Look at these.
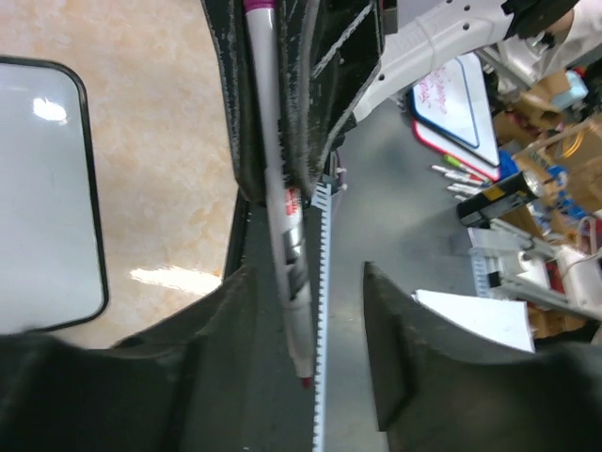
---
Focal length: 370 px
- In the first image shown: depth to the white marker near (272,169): 11 cm
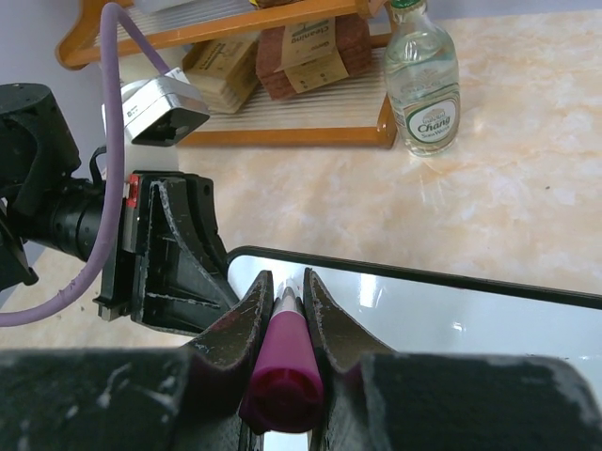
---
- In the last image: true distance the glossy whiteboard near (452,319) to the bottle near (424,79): 23 cm
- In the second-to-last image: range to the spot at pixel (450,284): 65 cm
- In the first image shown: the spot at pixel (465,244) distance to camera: 68 cm
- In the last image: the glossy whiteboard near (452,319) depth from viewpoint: 19 cm
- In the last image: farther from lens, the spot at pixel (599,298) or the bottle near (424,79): The bottle near (424,79)
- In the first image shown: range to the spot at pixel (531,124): 312 cm
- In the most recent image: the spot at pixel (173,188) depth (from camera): 23 cm
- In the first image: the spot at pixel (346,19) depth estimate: 13 cm
